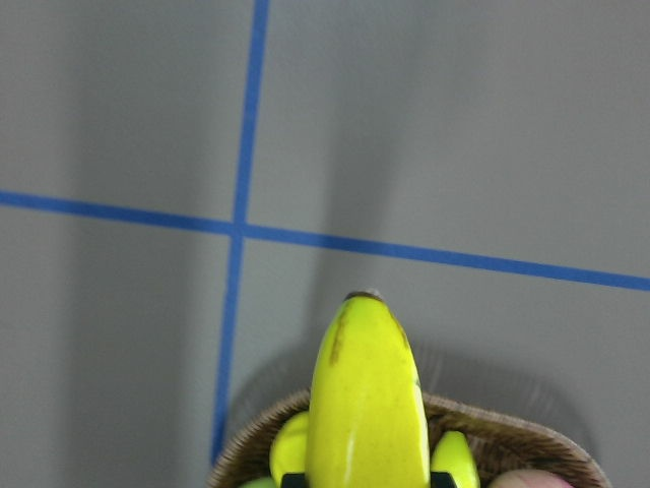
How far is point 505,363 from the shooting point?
365 millimetres

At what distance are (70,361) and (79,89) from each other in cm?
19.6

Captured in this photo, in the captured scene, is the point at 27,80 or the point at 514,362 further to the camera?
the point at 514,362

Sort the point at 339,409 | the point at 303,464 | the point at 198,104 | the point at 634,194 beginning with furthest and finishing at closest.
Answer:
the point at 634,194 > the point at 198,104 > the point at 303,464 > the point at 339,409

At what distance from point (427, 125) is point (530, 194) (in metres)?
0.093

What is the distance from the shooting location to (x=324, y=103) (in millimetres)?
326

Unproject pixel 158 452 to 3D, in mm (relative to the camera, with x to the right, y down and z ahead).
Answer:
(-129, 164, 363)

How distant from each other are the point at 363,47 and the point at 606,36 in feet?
0.566

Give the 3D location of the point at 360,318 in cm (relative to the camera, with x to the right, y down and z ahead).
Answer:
(1.2, 2.6, 16.2)

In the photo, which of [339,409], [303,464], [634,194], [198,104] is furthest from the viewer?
[634,194]

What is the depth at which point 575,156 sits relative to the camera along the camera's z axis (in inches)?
13.43

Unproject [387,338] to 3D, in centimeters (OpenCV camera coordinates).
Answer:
(2.1, 3.2, 15.8)

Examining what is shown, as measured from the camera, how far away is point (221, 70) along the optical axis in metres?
0.319

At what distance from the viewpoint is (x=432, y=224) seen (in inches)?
13.55

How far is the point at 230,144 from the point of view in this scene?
0.328 metres

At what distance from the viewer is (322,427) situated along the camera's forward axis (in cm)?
14.3

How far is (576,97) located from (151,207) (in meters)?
0.313

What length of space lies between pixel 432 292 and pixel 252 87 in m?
0.197

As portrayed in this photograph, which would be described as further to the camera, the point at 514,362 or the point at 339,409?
the point at 514,362

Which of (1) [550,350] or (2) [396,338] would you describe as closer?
(2) [396,338]

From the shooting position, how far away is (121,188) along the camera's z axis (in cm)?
32.9

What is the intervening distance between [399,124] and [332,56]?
2.58 inches

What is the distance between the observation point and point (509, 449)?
36.2cm
